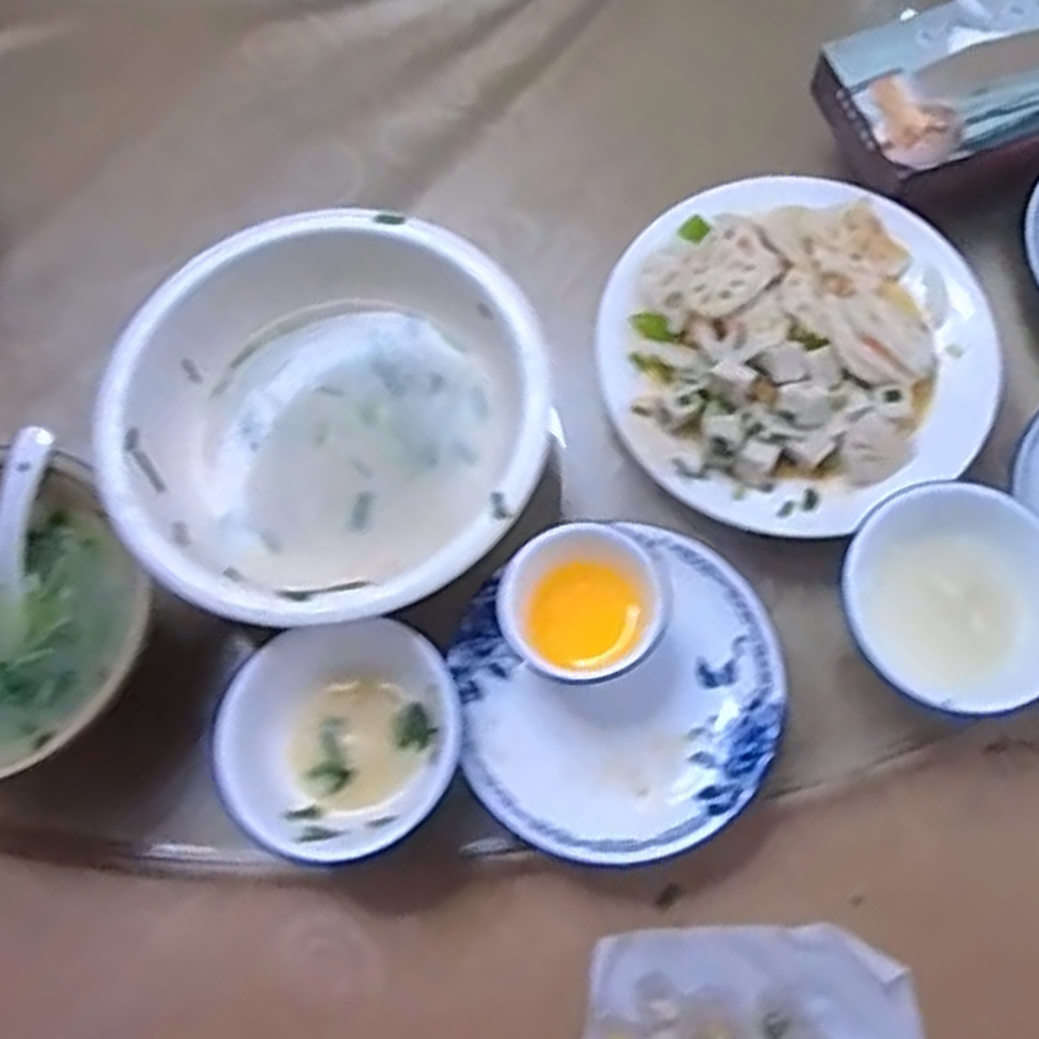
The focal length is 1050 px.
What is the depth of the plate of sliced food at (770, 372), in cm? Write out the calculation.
Edges: (593, 355), (1002, 355)
True size: about 22.6 cm
Apparent size = 1002 - 593 = 409 px
Depth = focal length * true size / apparent size = 1050 * 22.6 / 409 = 58.0 cm
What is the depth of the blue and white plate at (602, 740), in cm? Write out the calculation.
Edges: (622, 521), (622, 867)
True size: about 17.1 cm
Apparent size = 867 - 521 = 346 px
Depth = focal length * true size / apparent size = 1050 * 17.1 / 346 = 51.9 cm
